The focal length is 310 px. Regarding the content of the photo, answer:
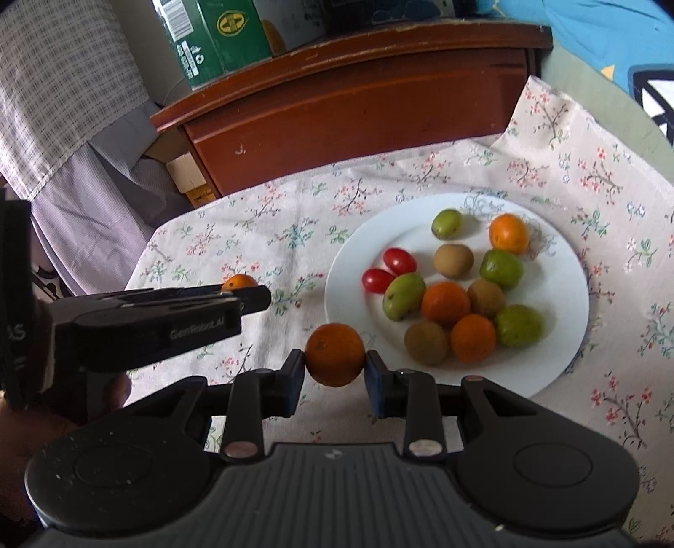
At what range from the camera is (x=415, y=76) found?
281 mm

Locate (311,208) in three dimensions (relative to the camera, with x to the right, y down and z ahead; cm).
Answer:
(-2.4, -8.5, 34.8)

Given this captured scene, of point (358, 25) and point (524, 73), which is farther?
point (358, 25)

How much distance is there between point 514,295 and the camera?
0.201 metres

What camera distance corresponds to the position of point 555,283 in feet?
0.632

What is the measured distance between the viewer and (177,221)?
0.425 m

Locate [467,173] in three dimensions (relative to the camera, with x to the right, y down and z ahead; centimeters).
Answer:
(15.1, -12.3, 31.3)

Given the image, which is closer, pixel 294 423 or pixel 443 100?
pixel 294 423

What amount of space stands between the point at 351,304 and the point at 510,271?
11.9 centimetres

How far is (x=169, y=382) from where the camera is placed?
24.6 cm

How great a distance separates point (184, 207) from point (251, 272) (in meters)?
0.385

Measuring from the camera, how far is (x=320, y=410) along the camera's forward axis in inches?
7.75

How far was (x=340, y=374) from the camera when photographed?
0.421ft

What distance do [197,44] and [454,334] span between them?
1.228 feet

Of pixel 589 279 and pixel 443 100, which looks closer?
pixel 589 279

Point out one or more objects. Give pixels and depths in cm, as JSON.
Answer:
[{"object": "floral tablecloth", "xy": [261, 219], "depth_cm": 36.9}]

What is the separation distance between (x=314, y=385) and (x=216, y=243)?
0.238 metres

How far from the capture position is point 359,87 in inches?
11.67
